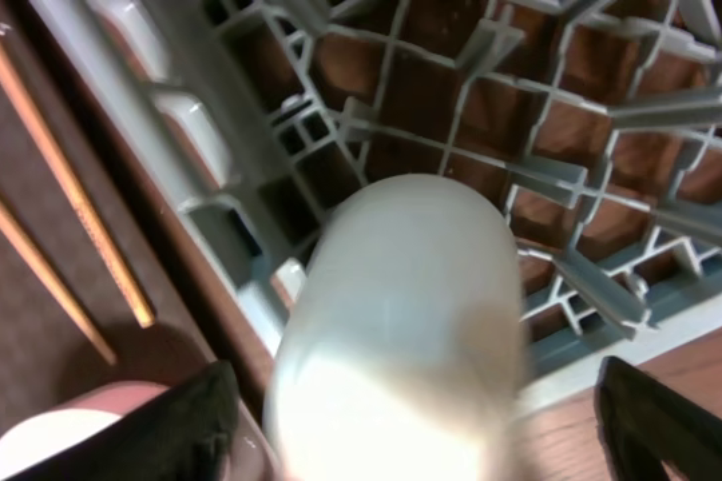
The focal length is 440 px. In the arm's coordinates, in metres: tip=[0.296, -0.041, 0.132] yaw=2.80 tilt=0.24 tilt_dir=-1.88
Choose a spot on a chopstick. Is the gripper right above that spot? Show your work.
Chopstick: pixel (68, 174)
Spot straight below the gripper: (411, 254)
Error right in the picture ≈ -0.179 m
Error up in the picture ≈ 0.041 m
Picture right, in the arm's axes = (cos(yaw), sin(yaw)) = (cos(2.80), sin(2.80)) = (-0.942, 0.335)
Picture up, in the arm's axes = (-sin(yaw), cos(yaw)) = (-0.335, -0.942)
Move = error right × picture right + error up × picture up = -0.179 × (-0.942, 0.335) + 0.041 × (-0.335, -0.942) = (0.155, -0.099) m
Target = tip + move = (0.296, -0.041) + (0.155, -0.099) = (0.451, -0.140) m
Distance to move = √(0.155² + (-0.099)²) = 0.184 m
Lined up (within 0.02 m)? 0.184 ≥ 0.02, so no
